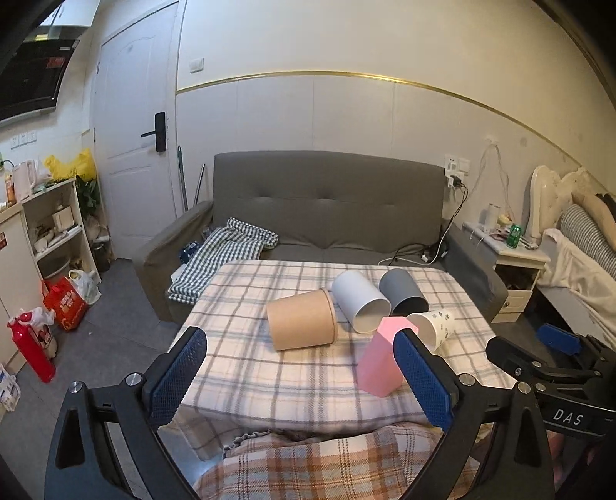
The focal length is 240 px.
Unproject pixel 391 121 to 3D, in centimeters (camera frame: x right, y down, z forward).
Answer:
(45.7, -70.5, 96.0)

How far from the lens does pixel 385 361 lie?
24.0 cm

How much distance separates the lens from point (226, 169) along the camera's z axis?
3.598ft

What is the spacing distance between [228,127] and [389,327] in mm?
1248

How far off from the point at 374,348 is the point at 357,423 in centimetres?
9.8

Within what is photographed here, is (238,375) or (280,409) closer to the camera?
(280,409)

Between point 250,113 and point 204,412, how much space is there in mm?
1257

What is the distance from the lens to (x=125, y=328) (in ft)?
3.227

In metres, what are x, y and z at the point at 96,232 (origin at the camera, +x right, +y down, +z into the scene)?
(-1.714, -0.259, 1.443)

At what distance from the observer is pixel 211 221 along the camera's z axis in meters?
1.202

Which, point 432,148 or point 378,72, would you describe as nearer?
point 378,72

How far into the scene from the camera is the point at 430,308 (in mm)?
427

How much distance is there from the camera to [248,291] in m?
0.472

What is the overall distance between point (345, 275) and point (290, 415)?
9.88 inches

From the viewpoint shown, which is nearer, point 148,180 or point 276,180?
point 276,180

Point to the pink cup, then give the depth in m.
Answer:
(379, 363), 0.247 m

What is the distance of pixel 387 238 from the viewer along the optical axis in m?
1.084

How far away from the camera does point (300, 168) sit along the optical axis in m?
1.048
